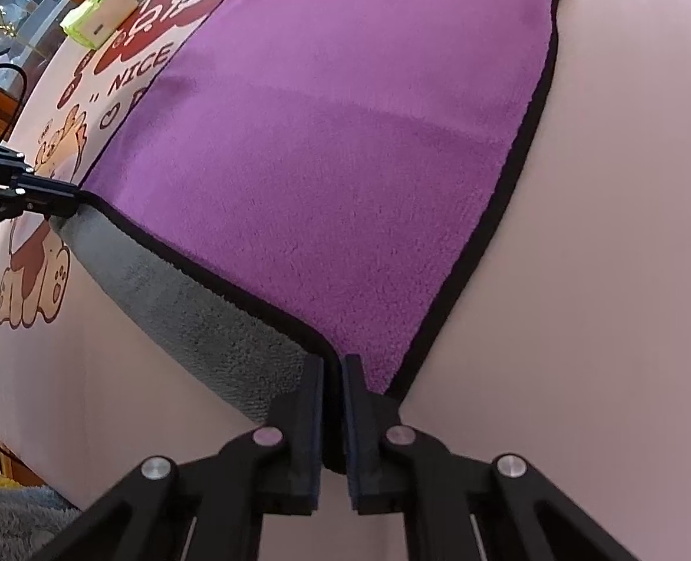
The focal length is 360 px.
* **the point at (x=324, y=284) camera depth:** 14.8 cm
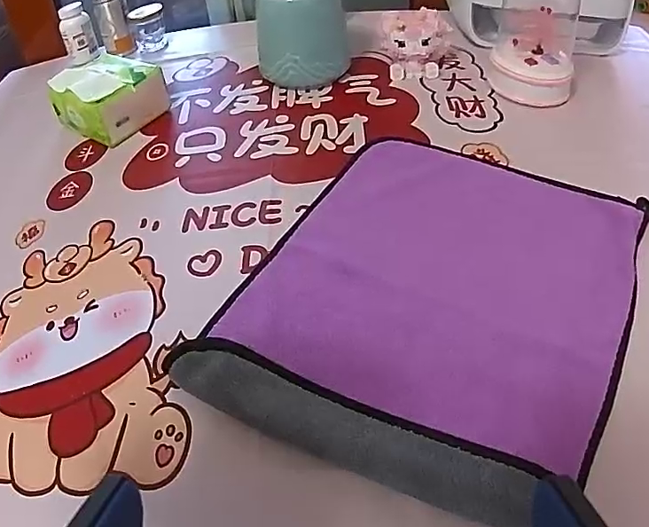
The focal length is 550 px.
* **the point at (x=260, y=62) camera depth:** 65.2 cm
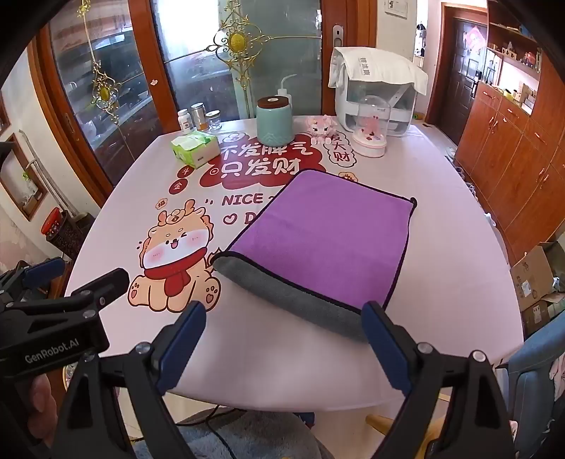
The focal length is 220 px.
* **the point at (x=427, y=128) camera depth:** 224.5 cm
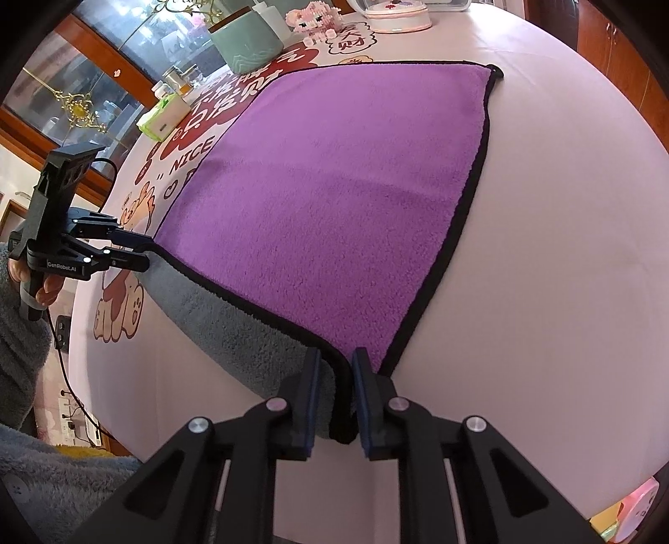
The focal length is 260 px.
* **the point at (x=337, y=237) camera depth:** 15.3 cm
